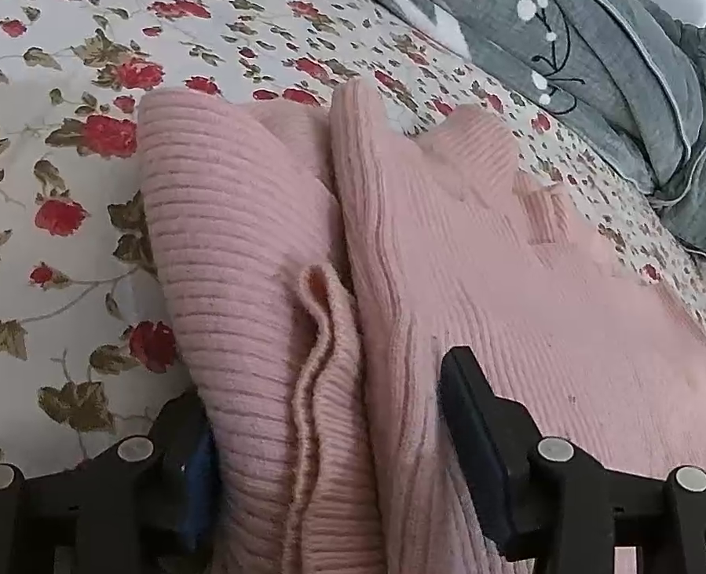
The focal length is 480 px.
Query: Let me know the depth of the thick roll at (258, 317).
Result: 9.9 cm.
Query: What's the as-the-crow-flies distance from the thick roll at (258, 317) to pixel (572, 85)?
Result: 48.1 cm.
Query: What's the distance from my viewpoint to pixel (493, 16)?
Result: 36.9 cm.
Query: Work out how much farther pixel (572, 85) lies from the camera than pixel (131, 42) does.
Result: 28.5 cm.
Query: Is the separation between pixel (319, 151) and the camera under 9 cm? Answer yes or no.
Result: No.
Query: How far do you reckon pixel (319, 151) is from pixel (131, 42)?
Result: 9.5 cm.
Query: Pixel (334, 44) — depth?
Result: 26.8 cm.
Query: depth from camera for pixel (559, 480)
Result: 7.2 cm.
